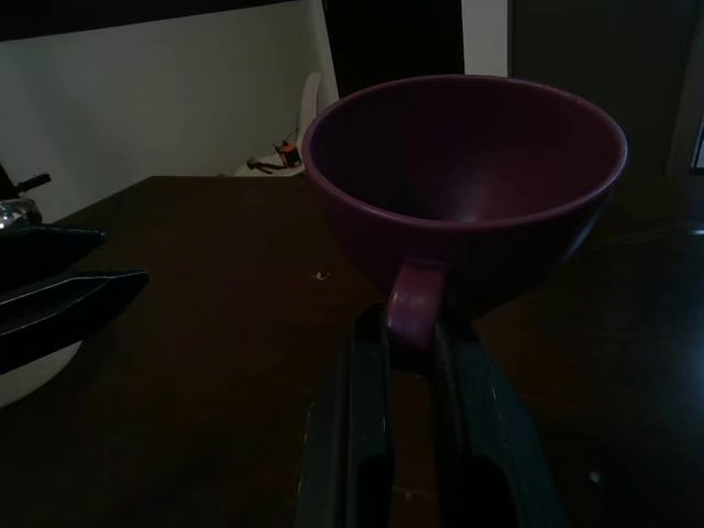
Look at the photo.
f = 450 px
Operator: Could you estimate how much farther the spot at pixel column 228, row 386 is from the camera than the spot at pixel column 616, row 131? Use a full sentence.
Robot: The spot at pixel column 228, row 386 sits deeper in the scene than the spot at pixel column 616, row 131, by 0.171 m.
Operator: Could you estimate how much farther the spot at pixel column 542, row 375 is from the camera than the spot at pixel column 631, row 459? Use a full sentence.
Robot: The spot at pixel column 542, row 375 sits deeper in the scene than the spot at pixel column 631, row 459, by 0.050 m.
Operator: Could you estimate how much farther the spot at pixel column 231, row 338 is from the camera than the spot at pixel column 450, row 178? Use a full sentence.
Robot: The spot at pixel column 231, row 338 sits deeper in the scene than the spot at pixel column 450, row 178, by 0.164 m.
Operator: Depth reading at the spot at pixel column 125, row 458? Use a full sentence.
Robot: Judging by eye, the spot at pixel column 125, row 458 is 0.256 m from the camera.
